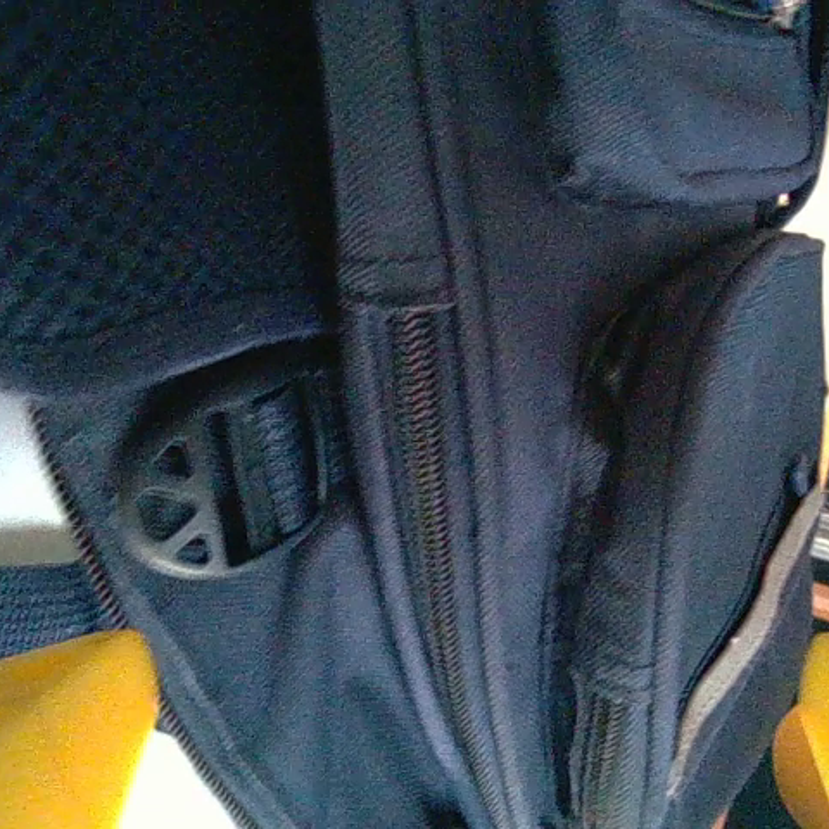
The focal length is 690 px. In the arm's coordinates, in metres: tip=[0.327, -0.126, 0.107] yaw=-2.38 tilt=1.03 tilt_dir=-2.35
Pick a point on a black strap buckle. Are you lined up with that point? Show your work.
Black strap buckle: pixel (199, 484)
Where the gripper would land if lowered vertically: (261, 570)
Gap right in the picture ≈ -0.008 m
Gap up in the picture ≈ 0.020 m
Picture right, in the arm's axes = (cos(yaw), sin(yaw)) = (cos(-2.38), sin(-2.38)) = (-0.724, -0.690)
Picture up, in the arm's axes = (-sin(yaw), cos(yaw)) = (0.690, -0.724)
Move = gap right · picture right + gap up · picture up = -0.008 · (-0.724, -0.690) + 0.020 · (0.690, -0.724) = (0.020, -0.009) m
Goal = tip + move = (0.327, -0.126) + (0.020, -0.009) = (0.347, -0.135) m
Distance to move = √(0.020² + (-0.009)²) = 0.022 m
Lined up (within 0.02 m)? 0.022 ≥ 0.02, so no
